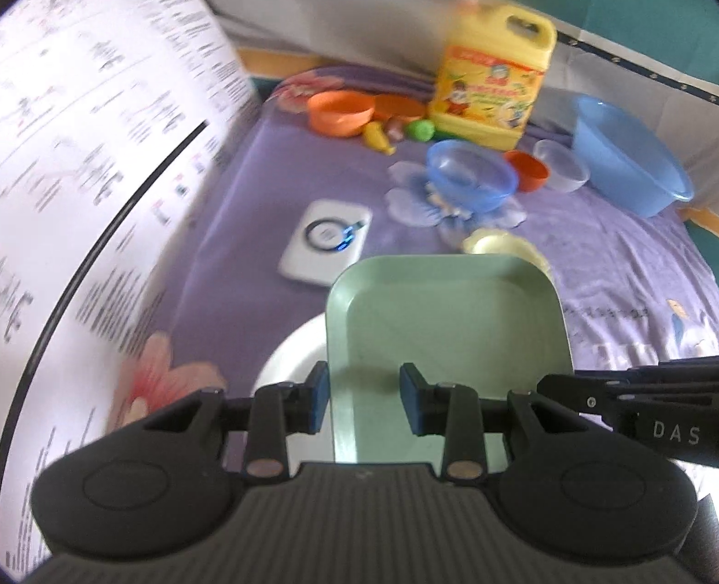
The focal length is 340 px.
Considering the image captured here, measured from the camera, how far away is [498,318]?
0.186m

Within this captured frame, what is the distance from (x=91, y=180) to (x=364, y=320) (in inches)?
11.32

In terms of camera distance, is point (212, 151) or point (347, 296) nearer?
point (347, 296)

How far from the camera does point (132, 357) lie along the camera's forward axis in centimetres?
24.9

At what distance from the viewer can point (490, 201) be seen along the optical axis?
1.074ft

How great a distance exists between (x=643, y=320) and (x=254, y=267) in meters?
0.423

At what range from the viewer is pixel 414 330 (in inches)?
7.12

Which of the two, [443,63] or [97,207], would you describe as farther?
[443,63]

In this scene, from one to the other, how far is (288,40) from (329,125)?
0.212 m

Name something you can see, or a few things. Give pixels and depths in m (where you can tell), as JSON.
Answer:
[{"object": "pale green rectangular plate", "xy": [448, 324], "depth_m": 0.184}, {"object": "blue basin", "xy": [631, 154]}, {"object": "white round plate", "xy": [292, 360], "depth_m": 0.225}, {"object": "large printed sheet", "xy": [86, 177], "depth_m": 0.230}, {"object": "yellow detergent bottle", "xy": [489, 81], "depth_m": 0.372}]

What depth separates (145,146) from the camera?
294 mm

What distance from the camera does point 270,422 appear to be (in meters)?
0.079

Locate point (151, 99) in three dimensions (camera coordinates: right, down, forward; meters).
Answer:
(-0.249, -0.229, 0.304)

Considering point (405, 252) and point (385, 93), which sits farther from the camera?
point (385, 93)

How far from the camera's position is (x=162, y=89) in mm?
320

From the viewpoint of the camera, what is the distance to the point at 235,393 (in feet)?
0.743

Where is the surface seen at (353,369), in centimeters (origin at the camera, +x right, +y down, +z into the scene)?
(-0.3, 3.9, 16.9)

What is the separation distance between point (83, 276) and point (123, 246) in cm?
5.4
